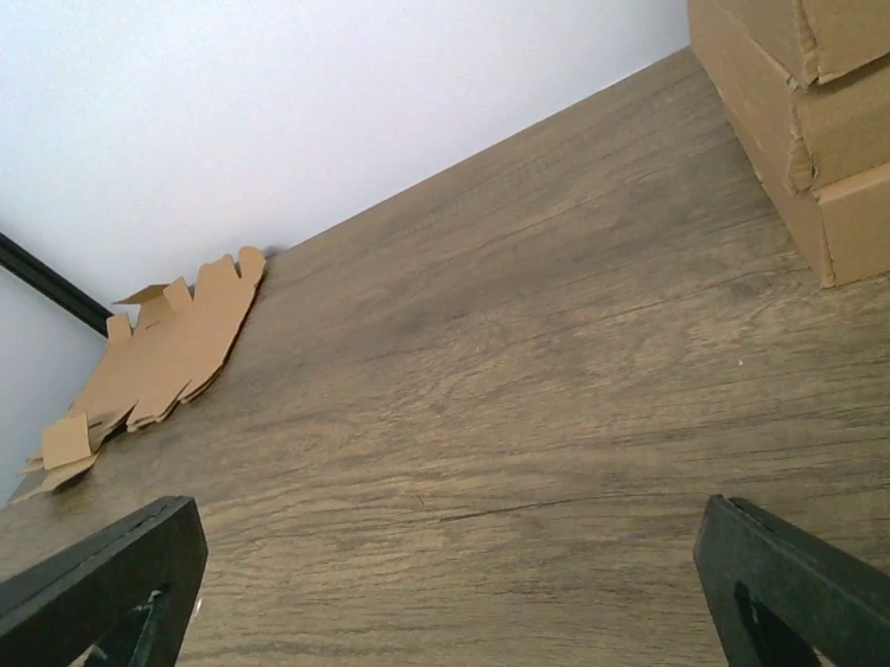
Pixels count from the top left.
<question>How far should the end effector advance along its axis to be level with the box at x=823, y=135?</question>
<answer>14.1 cm</answer>
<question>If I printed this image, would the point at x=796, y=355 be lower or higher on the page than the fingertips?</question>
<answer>higher</answer>
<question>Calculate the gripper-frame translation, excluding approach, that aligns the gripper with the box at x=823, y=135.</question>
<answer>right by 13.8 cm; up by 5.4 cm</answer>
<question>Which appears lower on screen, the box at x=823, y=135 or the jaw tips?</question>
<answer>the jaw tips</answer>
